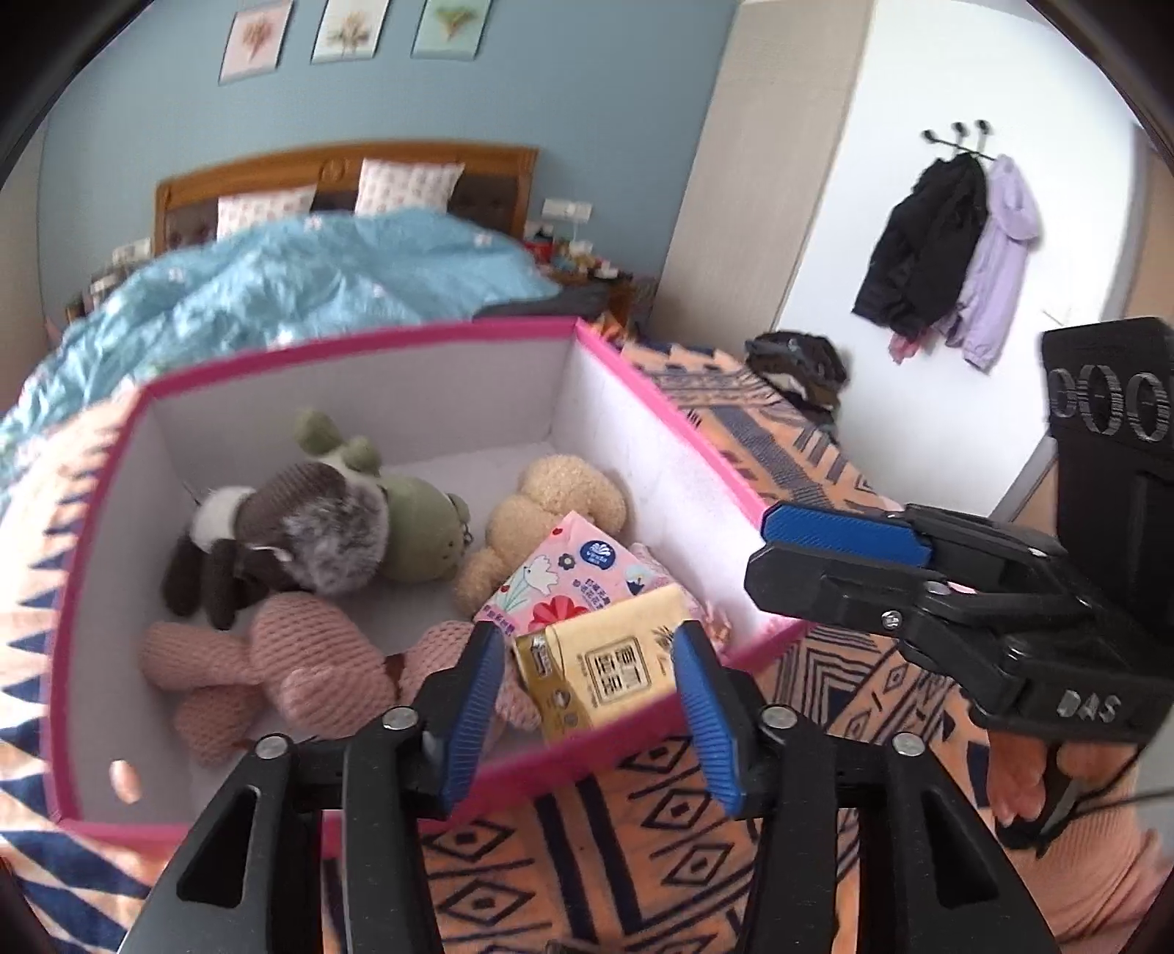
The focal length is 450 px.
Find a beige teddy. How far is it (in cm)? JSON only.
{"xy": [551, 507], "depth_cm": 24.7}
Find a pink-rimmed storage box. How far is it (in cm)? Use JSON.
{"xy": [353, 342], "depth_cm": 21.6}
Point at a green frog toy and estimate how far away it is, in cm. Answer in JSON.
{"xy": [419, 529], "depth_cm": 19.4}
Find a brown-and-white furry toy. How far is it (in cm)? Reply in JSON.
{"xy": [294, 536], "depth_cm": 13.6}
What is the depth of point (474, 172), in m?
1.428
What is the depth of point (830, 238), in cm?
125.5
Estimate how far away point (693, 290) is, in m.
1.968
